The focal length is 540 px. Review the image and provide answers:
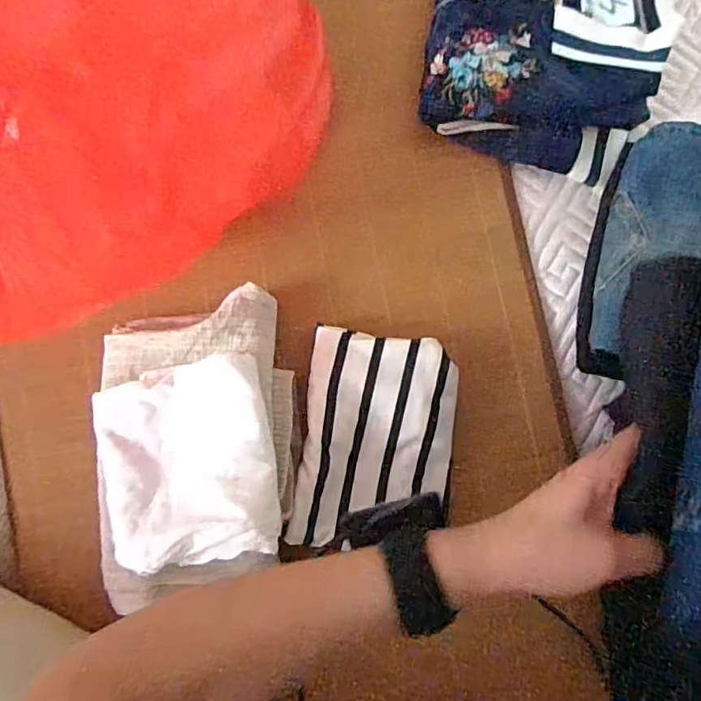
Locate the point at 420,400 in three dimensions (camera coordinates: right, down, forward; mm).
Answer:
(71, 50, 535)

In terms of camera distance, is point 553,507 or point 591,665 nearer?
point 553,507

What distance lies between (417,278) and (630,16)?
0.352 meters

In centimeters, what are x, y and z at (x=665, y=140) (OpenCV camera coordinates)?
(32.1, -21.5, 52.4)

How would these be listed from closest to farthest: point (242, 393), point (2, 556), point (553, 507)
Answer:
point (553, 507) → point (242, 393) → point (2, 556)

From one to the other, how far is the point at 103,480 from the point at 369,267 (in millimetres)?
332

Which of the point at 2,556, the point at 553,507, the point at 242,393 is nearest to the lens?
the point at 553,507

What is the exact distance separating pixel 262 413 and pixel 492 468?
0.239m

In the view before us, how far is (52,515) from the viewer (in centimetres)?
57.6

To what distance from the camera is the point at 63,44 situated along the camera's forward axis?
45.9 centimetres

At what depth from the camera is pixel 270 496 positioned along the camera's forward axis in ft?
1.620

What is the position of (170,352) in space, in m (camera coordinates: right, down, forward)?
(-0.172, 0.002, 0.544)

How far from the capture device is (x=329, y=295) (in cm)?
58.6

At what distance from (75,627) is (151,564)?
0.162 m

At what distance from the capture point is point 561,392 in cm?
56.1

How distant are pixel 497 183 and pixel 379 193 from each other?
0.436ft

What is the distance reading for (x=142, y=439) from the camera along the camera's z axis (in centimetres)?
52.7

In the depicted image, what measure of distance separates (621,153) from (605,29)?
0.127m

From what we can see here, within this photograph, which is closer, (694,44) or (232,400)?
(232,400)

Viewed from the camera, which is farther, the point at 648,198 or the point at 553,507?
the point at 648,198

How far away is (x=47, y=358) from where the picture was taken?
0.584m

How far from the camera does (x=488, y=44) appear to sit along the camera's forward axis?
54.6 centimetres

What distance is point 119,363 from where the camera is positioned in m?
0.559
